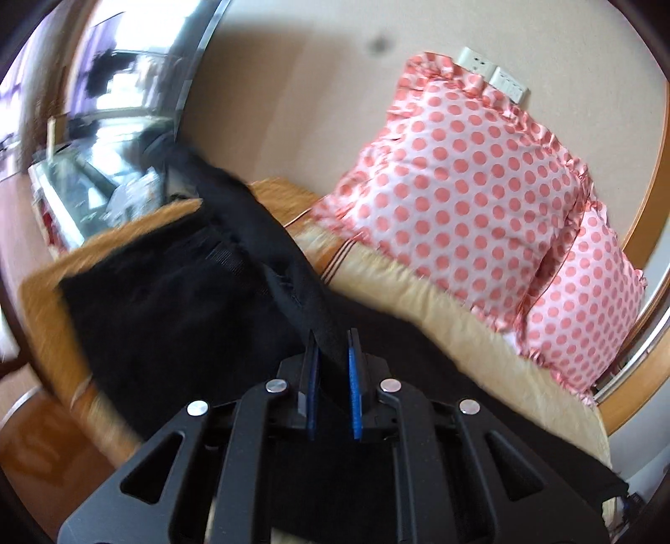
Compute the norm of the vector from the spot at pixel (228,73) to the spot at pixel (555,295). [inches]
Estimated: 41.7 in.

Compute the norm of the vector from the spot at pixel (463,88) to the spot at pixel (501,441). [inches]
Estimated: 24.6 in.

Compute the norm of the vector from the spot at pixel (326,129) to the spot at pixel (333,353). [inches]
Estimated: 23.3 in.

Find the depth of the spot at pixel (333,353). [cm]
The spot at pixel (333,353) sits about 10.7 cm away.

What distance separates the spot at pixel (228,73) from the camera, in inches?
21.6 in.

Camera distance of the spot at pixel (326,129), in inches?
I'd say 22.0 in.

